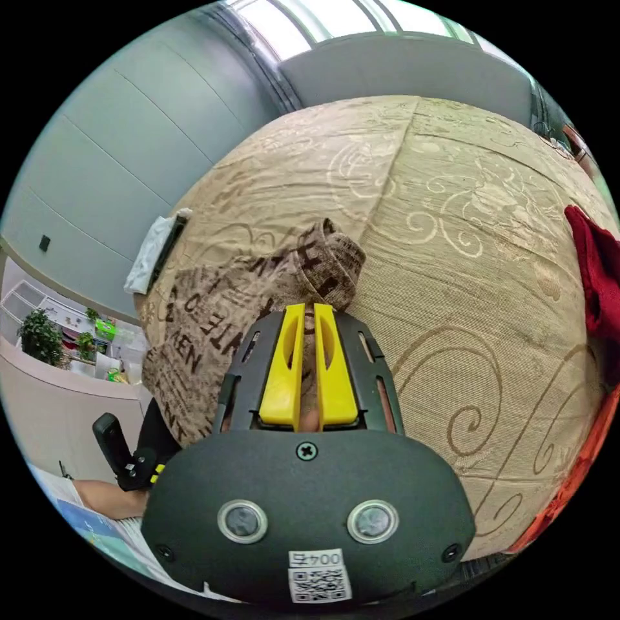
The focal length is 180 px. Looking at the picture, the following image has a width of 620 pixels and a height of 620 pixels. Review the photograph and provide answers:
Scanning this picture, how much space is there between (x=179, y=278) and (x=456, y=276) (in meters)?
0.450

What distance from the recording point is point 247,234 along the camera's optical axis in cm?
36.3

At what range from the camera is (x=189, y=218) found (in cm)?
58.8

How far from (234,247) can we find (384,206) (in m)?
0.313

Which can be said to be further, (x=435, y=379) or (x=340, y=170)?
(x=340, y=170)

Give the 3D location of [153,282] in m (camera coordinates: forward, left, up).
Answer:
(0.504, 0.580, 0.126)

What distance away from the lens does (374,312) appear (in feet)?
0.734

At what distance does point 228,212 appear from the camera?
1.468 feet

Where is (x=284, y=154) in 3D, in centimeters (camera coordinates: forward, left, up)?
(48.7, 10.0, 57.9)

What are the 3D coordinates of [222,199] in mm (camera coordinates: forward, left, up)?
(512, 315, 409)

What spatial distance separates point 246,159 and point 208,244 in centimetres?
59.1

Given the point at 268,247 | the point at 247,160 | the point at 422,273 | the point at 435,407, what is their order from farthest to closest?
1. the point at 247,160
2. the point at 268,247
3. the point at 422,273
4. the point at 435,407

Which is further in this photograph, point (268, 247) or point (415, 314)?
point (268, 247)

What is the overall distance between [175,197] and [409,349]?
183.6cm

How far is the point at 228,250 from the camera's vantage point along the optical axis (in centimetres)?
36.6

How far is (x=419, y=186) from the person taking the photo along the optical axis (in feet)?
0.845

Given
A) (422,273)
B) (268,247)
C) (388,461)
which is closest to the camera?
(388,461)

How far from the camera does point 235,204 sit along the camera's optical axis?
45.4cm

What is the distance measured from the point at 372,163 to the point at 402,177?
0.300ft

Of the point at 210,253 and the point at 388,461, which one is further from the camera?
the point at 210,253

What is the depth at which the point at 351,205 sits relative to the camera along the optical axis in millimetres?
290

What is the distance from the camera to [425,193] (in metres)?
0.250

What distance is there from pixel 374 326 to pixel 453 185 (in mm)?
337
